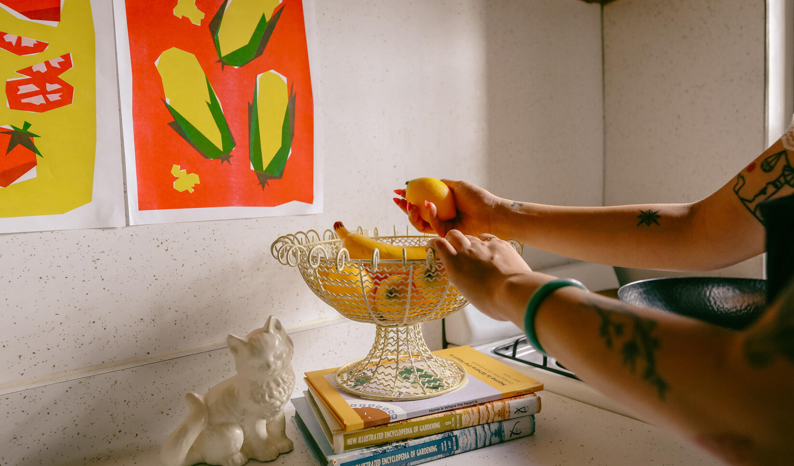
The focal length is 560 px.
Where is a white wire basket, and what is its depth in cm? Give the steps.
Pixel: (383, 309)
Endpoints: (313, 230), (447, 392)
Span in pixels = √((447 - 313)² + (392 - 230)²) = 210 px
Real span ≈ 24.3 cm
Depth = focal length × real span / span in pixels = 560 × 24.3 / 210 = 64.8 cm
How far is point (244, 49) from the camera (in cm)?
74.8
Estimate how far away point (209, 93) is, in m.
0.725
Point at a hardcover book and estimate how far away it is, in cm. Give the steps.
Pixel: (383, 413)
Endpoints: (319, 403), (538, 382)
Span in pixels = √((538 - 319)² + (403 - 382)²) = 220 px
Real span ≈ 25.6 cm
Depth = focal length × real span / span in pixels = 560 × 25.6 / 220 = 65.2 cm
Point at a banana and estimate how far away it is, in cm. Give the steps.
Pixel: (371, 244)
Endpoints: (334, 230), (426, 256)
Span in pixels = √((426 - 334)² + (256 - 230)²) = 96 px
Real span ≈ 11.3 cm
Depth = focal length × real span / span in pixels = 560 × 11.3 / 96 = 65.9 cm
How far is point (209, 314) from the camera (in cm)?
74.3
